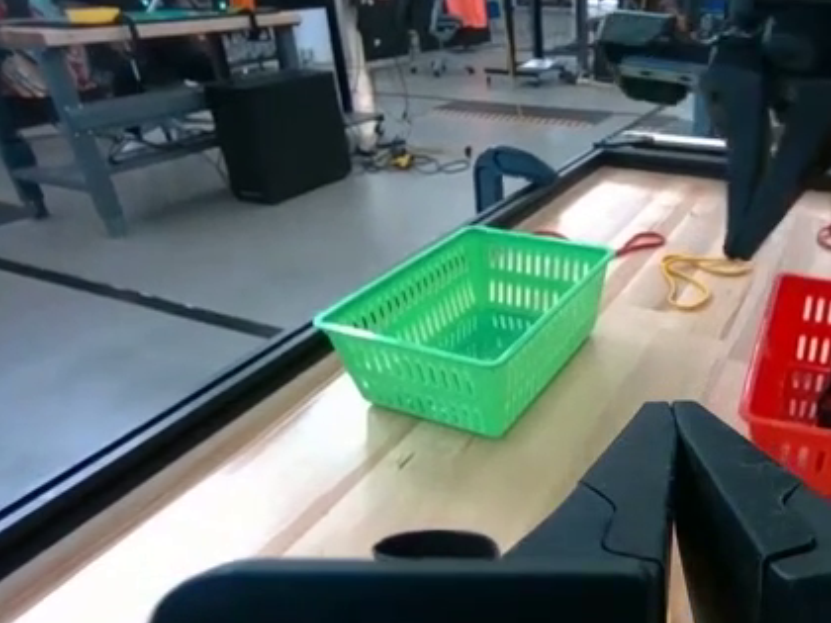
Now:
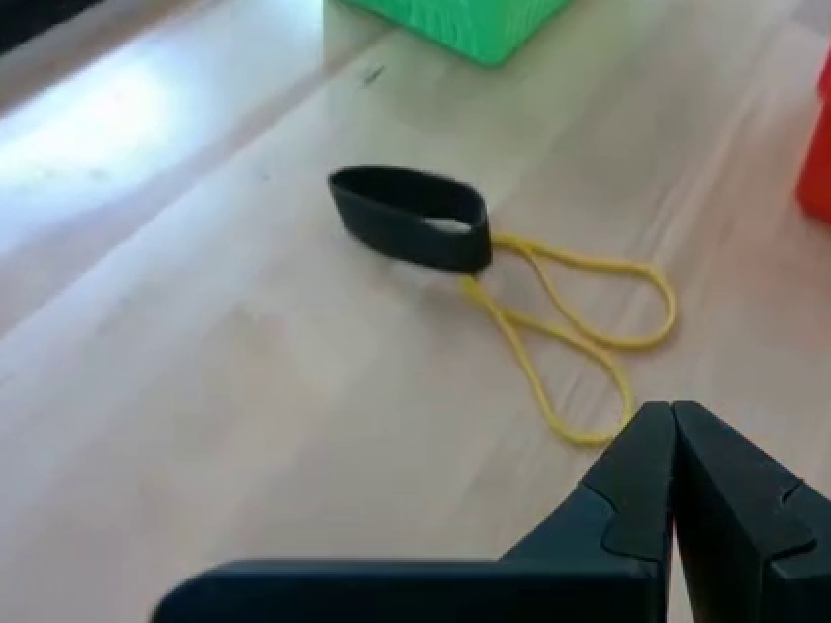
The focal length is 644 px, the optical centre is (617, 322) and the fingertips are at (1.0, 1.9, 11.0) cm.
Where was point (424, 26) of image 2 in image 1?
[443, 418]
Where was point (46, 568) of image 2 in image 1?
out of view
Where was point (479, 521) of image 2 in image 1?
out of view
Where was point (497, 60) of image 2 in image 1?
[501, 432]
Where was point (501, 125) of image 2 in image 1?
[509, 482]
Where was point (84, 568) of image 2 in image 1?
out of view
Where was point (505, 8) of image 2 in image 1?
[504, 394]
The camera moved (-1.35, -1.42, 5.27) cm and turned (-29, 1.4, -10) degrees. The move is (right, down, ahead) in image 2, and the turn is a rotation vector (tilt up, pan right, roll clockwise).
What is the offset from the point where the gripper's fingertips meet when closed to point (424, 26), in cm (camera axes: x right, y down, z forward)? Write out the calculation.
In image 1: (443, 418)
Lens distortion: small, but the shift is too small to rely on once the turn is undone
Depth by eye ≈ 25.6 cm
Right of the camera ≈ -7.8 cm
Down from the camera ≈ -11.9 cm
Offset = (right, down, depth) − fingertips = (-7.8, -11.9, 25.6) − (1.0, 1.9, 11.0) = (-8.8, -13.8, 14.6) cm
Would closing now pinch that exact spot? no
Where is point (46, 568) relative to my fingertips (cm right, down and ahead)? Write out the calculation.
In image 1: out of view, so can't triangulate
Depth by eye ≈ 15.1 cm
Right of the camera ≈ -13.6 cm
Down from the camera ≈ 5.9 cm
Offset = (right, down, depth) − fingertips = (-13.6, 5.9, 15.1) − (1.0, 1.9, 11.0) = (-14.6, 4.0, 4.1) cm
Would closing now pinch that exact spot? no
